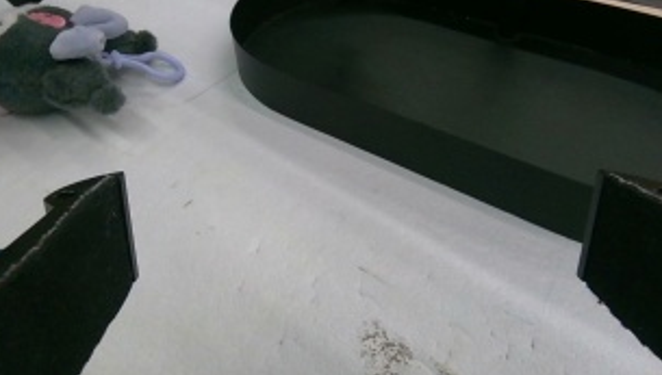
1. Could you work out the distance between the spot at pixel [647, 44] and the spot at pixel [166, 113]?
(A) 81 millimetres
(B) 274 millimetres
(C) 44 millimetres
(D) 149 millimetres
B
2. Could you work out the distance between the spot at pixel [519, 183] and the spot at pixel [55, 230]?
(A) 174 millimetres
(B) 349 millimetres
A
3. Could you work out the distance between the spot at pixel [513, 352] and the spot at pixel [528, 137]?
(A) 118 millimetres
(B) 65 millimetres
A
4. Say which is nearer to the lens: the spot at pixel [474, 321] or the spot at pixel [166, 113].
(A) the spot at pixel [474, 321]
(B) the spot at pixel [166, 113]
A
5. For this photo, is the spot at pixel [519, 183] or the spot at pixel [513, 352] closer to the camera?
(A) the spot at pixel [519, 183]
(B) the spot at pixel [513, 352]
B
